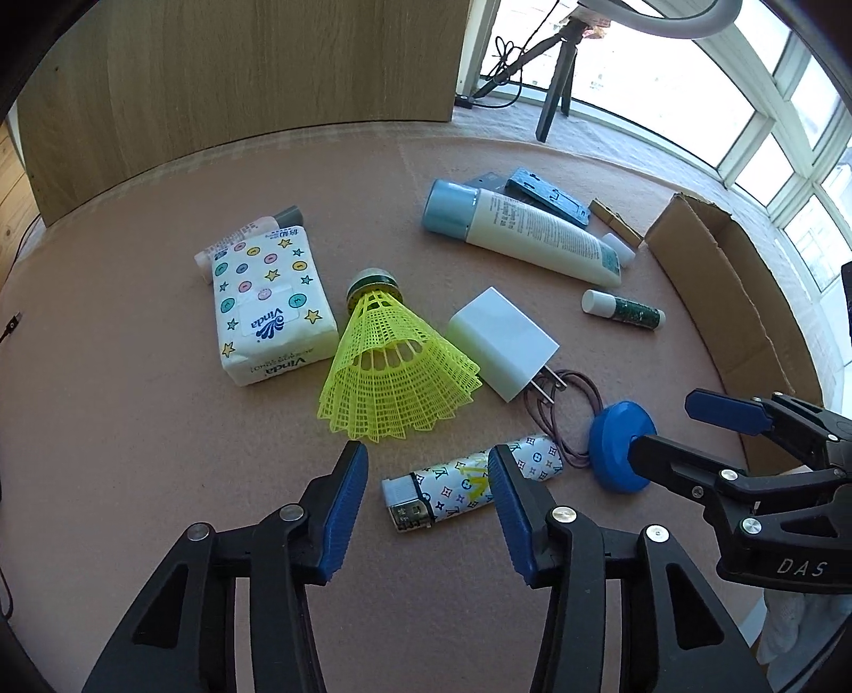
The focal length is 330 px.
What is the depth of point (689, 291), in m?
0.21
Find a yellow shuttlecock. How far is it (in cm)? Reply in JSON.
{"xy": [398, 376], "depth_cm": 14.5}
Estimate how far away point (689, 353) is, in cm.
20.0
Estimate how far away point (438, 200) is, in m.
0.18
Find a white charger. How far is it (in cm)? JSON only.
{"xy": [510, 347], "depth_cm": 14.6}
